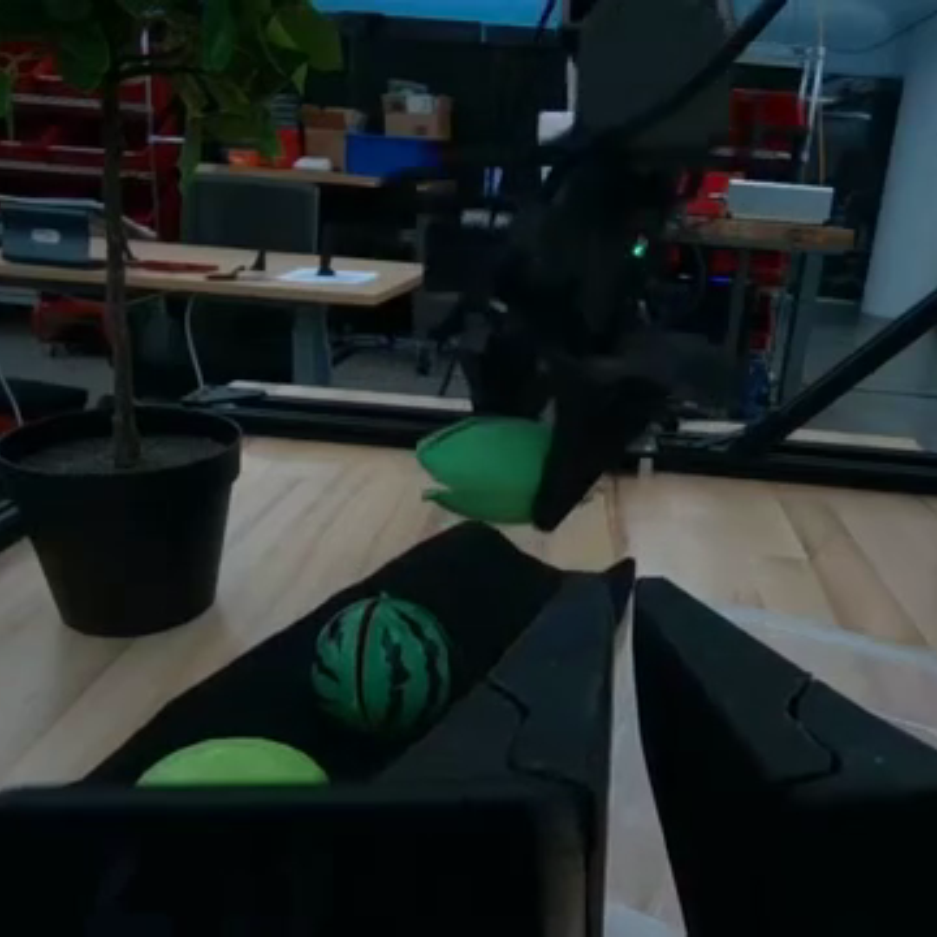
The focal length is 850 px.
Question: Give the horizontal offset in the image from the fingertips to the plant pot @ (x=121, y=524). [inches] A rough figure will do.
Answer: left by 9 inches

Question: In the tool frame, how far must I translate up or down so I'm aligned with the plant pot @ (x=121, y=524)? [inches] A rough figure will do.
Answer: down by 4 inches

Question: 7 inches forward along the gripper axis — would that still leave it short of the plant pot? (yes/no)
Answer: yes

